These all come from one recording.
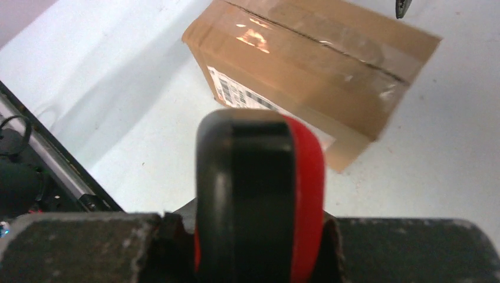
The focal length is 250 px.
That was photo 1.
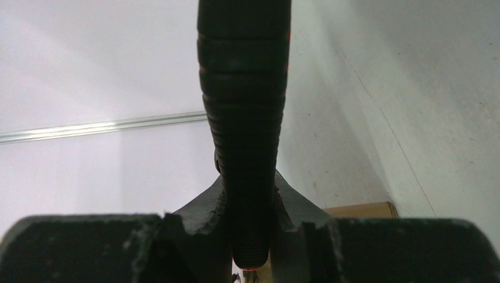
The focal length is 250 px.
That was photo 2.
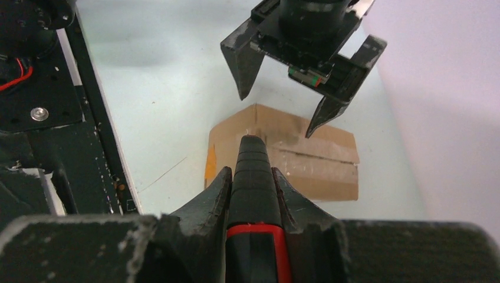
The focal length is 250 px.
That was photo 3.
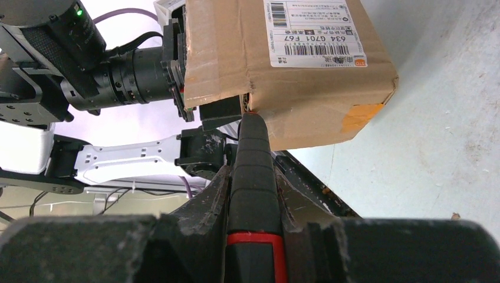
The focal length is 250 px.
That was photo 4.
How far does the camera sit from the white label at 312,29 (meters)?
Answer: Somewhere near 0.21 meters.
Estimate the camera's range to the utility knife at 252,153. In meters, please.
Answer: Maybe 0.12 meters.
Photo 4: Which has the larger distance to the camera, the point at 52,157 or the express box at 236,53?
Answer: It would be the point at 52,157.
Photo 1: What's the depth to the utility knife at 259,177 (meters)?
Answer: The camera is 0.05 meters from the utility knife at 259,177.
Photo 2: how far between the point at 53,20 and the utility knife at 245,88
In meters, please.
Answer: Around 0.65 meters, point to point.
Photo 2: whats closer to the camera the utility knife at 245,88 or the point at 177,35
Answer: That would be the utility knife at 245,88.
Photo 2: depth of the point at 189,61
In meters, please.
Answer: Around 0.69 meters.
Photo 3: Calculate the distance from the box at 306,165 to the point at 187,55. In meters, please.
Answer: Best guess: 0.24 meters.
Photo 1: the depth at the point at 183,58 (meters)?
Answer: It's about 0.35 meters away.
